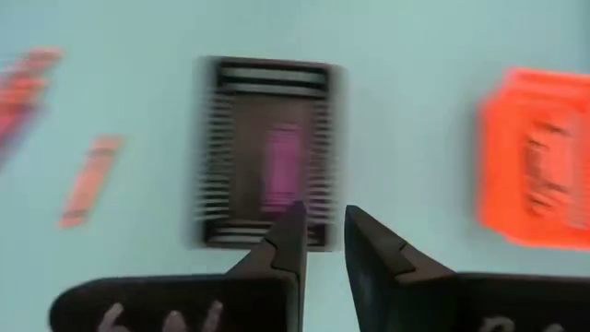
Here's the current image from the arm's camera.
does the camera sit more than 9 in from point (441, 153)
yes
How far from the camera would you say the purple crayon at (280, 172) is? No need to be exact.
28 cm
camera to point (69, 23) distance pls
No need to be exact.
29 cm
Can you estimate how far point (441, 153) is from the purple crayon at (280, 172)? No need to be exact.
16 cm
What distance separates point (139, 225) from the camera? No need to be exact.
27 cm
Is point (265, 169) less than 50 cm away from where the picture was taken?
yes
